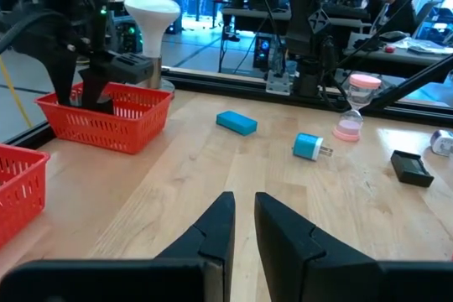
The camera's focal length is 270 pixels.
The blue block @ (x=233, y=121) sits 13.1 in from the gripper's fingertips.
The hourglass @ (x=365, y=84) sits 14.6 in from the gripper's fingertips.
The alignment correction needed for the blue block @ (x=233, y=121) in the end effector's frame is 0.5 in right and 1.7 in down.
